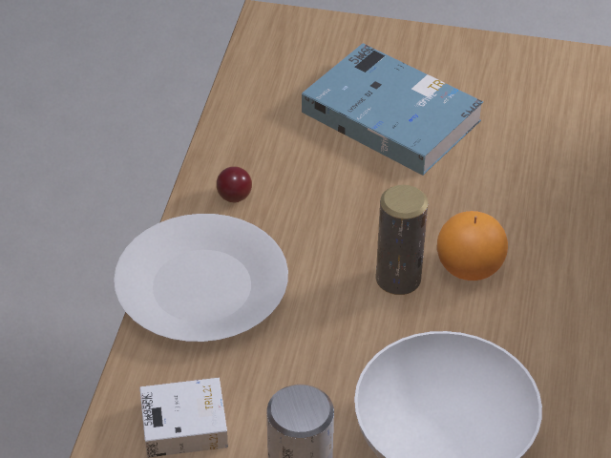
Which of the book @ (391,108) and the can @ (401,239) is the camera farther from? the book
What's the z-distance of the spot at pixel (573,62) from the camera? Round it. about 7 feet
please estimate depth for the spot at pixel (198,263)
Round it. about 6 feet
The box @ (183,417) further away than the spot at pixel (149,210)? no
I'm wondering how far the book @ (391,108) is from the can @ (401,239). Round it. about 1 foot
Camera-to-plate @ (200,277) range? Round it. about 6 feet
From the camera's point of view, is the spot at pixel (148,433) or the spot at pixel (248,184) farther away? the spot at pixel (248,184)
